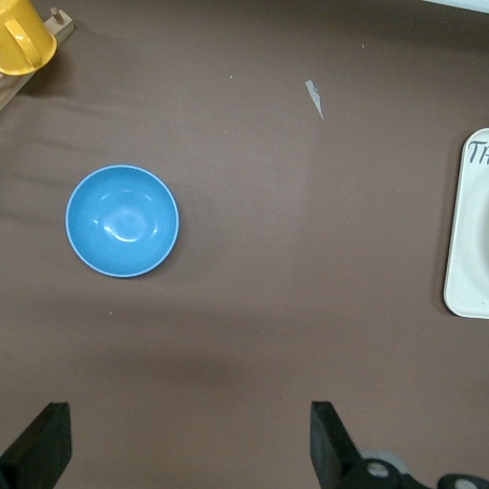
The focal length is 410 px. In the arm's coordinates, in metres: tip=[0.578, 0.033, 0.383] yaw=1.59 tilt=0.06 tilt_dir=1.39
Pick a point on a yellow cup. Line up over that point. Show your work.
Yellow cup: at (9, 26)
Going straight down, the gripper lands at: (194, 274)
Offset right in the picture ≈ -0.181 m
Offset up in the picture ≈ 0.275 m
Picture right, in the arm's axes = (cos(yaw), sin(yaw)) = (cos(1.59), sin(1.59)) = (-0.019, 1.000)
Picture up, in the arm's axes = (-sin(yaw), cos(yaw)) = (-1.000, -0.019)
Move = offset right · picture right + offset up · picture up = -0.181 · (-0.019, 1.000) + 0.275 · (-1.000, -0.019) = (-0.272, -0.186) m
New position = tip + move = (0.578, 0.033) + (-0.272, -0.186) = (0.306, -0.153) m
Length of the move = √((-0.272)² + (-0.186)²) = 0.330 m
Lined up already (within 0.02 m)? 0.330 ≥ 0.02, so no
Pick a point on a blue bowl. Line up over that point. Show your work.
Blue bowl: at (122, 219)
Going straight down, the gripper lands at: (194, 274)
Offset right in the picture ≈ -0.092 m
Offset up in the picture ≈ 0.076 m
Picture right, in the arm's axes = (cos(yaw), sin(yaw)) = (cos(1.59), sin(1.59)) = (-0.019, 1.000)
Picture up, in the arm's axes = (-sin(yaw), cos(yaw)) = (-1.000, -0.019)
Move = offset right · picture right + offset up · picture up = -0.092 · (-0.019, 1.000) + 0.076 · (-1.000, -0.019) = (-0.074, -0.093) m
New position = tip + move = (0.578, 0.033) + (-0.074, -0.093) = (0.504, -0.060) m
Length of the move = √((-0.074)² + (-0.093)²) = 0.119 m
Lined up already (within 0.02 m)? 0.119 ≥ 0.02, so no
